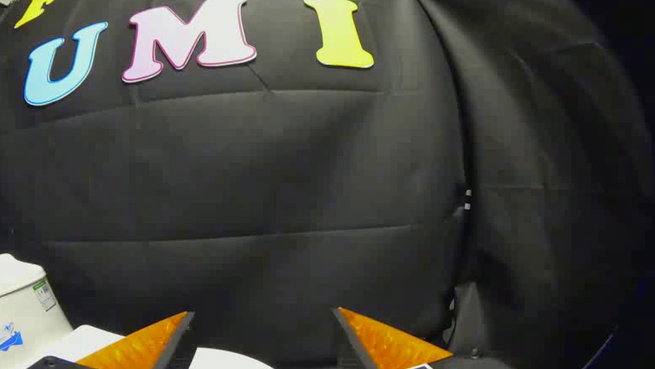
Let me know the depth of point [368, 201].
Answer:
About 67.9cm.
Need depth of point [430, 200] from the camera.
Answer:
It's about 72.5cm away.
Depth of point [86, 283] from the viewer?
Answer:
Point [86, 283] sits about 49.7cm away.
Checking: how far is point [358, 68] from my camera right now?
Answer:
Point [358, 68] sits about 67.1cm away.
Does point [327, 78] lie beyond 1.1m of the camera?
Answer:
Nope.
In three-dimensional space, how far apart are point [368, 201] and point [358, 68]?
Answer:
~39.7cm
